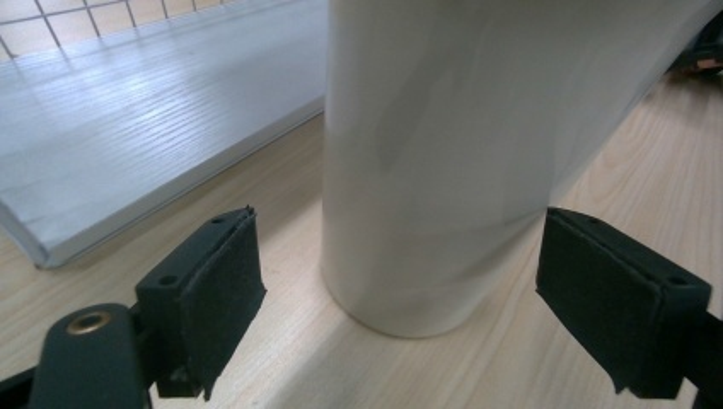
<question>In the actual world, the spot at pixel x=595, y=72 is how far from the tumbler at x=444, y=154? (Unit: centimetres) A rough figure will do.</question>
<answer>3 cm</answer>
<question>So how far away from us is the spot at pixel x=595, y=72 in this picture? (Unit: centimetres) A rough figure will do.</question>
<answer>7 cm</answer>
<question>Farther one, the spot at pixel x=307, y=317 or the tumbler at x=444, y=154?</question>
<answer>the spot at pixel x=307, y=317</answer>
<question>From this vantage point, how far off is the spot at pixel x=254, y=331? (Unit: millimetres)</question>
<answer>151 mm</answer>
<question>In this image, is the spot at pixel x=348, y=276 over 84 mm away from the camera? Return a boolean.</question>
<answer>true</answer>
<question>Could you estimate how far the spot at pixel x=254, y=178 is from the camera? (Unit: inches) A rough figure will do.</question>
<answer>8 in</answer>
